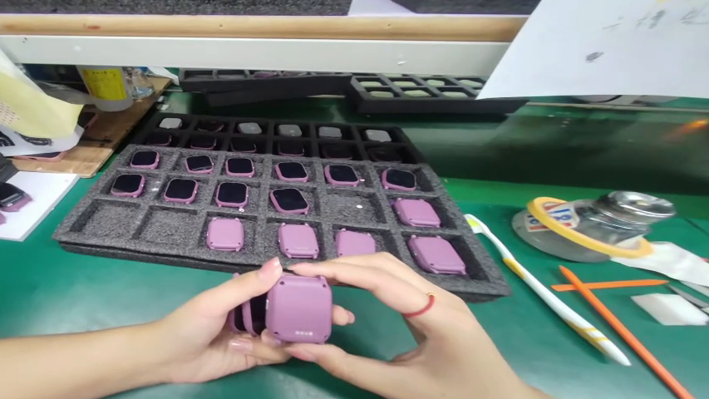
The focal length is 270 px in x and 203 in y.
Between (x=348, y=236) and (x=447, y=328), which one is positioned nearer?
(x=447, y=328)

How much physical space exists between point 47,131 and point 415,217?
0.467 m

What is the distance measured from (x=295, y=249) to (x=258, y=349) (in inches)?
5.01

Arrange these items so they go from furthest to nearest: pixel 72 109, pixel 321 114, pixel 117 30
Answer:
pixel 321 114
pixel 72 109
pixel 117 30

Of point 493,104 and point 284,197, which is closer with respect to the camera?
point 284,197

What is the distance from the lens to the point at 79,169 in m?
0.263

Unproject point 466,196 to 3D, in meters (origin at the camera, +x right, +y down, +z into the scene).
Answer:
(0.139, -0.008, 0.498)

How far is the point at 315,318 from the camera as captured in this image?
170 millimetres

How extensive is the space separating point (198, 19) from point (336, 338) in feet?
1.253

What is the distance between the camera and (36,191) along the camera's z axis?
21.5 cm

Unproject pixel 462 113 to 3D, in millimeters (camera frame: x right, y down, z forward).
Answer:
(196, -235, 703)

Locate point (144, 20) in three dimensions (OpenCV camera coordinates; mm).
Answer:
(-151, -193, 158)

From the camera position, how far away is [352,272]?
177mm

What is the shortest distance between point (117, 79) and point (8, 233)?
37.9 centimetres

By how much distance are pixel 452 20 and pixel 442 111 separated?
452 mm

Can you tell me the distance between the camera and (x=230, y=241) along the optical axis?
0.253 m

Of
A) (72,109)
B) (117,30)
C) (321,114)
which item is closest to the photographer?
(117,30)

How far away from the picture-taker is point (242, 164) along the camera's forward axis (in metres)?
0.350

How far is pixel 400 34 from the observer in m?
0.232

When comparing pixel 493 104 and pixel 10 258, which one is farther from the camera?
pixel 493 104

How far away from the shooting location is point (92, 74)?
0.299 meters

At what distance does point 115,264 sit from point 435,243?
0.339 metres

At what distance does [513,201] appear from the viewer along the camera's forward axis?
0.522 metres
